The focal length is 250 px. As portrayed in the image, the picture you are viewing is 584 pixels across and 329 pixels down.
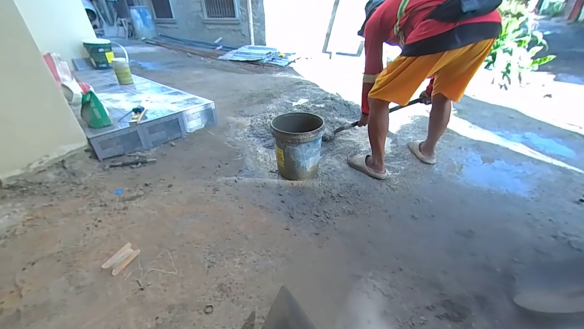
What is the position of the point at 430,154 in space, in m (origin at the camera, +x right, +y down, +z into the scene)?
(0.899, -0.063, 1.603)

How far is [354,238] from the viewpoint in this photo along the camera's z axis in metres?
1.13

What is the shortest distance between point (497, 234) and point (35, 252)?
1938 mm

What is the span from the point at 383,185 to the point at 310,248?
0.63 meters

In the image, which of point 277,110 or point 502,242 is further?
point 277,110

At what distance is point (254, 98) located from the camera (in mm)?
2797

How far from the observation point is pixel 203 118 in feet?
6.77

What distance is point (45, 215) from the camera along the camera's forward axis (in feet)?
3.85

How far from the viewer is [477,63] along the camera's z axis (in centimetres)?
111.4

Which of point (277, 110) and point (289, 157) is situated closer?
point (289, 157)

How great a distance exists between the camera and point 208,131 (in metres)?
2.04

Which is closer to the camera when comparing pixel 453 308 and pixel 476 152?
pixel 453 308

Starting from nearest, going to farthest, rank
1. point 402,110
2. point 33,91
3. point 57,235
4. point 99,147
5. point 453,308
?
point 453,308 → point 57,235 → point 33,91 → point 99,147 → point 402,110

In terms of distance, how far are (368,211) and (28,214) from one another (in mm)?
1649

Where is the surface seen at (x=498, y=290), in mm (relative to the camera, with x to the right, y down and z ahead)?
(747, 455, 896)

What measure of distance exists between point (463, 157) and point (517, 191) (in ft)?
1.23

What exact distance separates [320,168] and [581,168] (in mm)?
1644

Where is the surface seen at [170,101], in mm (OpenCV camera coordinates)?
(-1028, -536, 2098)

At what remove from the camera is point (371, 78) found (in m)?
1.50

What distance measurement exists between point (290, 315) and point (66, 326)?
71.7cm

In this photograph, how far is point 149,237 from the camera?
1.03 metres

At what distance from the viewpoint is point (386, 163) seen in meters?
1.66

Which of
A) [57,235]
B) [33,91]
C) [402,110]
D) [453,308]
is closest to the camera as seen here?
[453,308]
